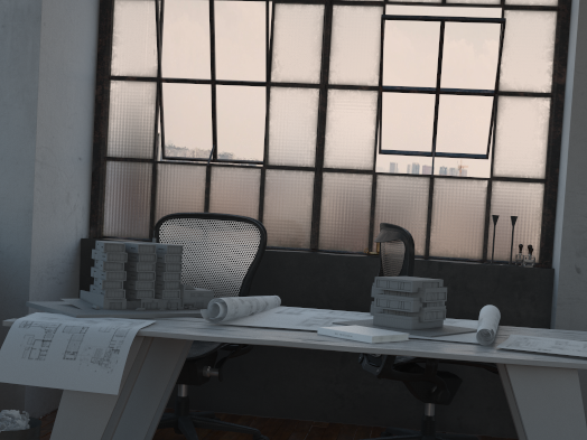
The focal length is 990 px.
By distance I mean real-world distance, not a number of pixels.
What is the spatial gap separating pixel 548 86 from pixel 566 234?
2.76 ft

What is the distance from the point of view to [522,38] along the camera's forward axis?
531 cm

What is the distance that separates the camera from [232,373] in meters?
5.34

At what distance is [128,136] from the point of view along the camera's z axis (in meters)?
5.58

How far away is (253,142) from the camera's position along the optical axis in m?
5.61

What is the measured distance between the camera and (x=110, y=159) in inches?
220

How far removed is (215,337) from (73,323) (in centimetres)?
48

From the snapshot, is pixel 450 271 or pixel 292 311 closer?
pixel 292 311

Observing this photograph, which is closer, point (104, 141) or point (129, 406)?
point (129, 406)

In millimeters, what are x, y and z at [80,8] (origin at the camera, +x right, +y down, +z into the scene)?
(-1121, -1109, 5273)

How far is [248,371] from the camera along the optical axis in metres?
5.32

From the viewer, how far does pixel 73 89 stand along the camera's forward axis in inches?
206

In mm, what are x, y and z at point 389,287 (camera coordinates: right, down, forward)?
(348, 245, 3608)

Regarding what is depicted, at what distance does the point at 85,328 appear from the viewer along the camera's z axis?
314 centimetres

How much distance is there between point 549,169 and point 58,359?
310cm

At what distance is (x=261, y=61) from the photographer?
17.9ft

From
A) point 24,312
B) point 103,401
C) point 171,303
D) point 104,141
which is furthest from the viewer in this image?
point 104,141

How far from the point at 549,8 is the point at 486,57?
1.48 ft

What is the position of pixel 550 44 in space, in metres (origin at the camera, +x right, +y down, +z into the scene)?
(1.35, -0.92, 5.29)

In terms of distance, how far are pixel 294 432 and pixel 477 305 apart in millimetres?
1165

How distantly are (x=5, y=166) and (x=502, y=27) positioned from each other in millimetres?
2537

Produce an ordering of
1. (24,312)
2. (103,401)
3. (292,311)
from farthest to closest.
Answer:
(24,312) > (292,311) > (103,401)

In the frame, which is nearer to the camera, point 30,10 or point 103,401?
point 103,401
